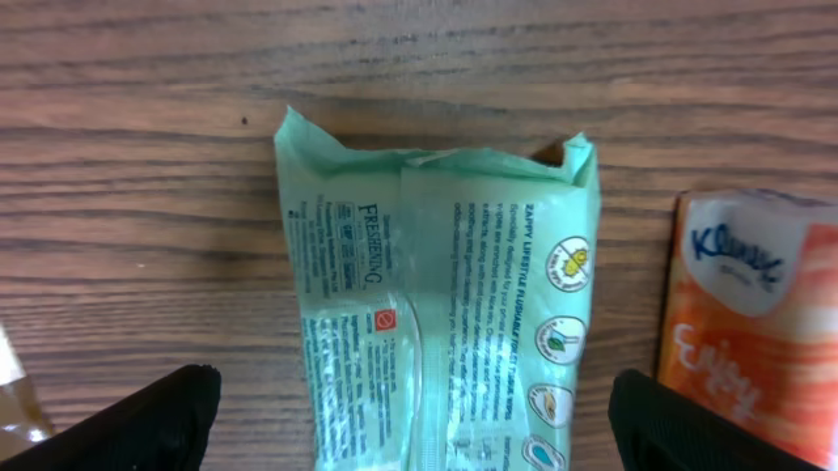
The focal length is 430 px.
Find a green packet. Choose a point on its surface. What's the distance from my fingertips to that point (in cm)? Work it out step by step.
Where the fingertips would meet: pixel (414, 389), depth ≈ 9.5 cm
Green packet: pixel (440, 237), depth ≈ 9.7 cm
Forward = object depth - fingertip depth = 9.7 - 9.5 = 0.2 cm
Right of the fingertips ≈ 0.6 cm
Down from the fingertips ≈ -3.4 cm
Straight-line distance = √(forward² + right² + down²) = √(0.2² + 0.6² + (-3.4)²) = 3.5 cm
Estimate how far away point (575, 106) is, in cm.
11.6
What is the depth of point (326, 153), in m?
0.098
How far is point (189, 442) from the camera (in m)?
0.085
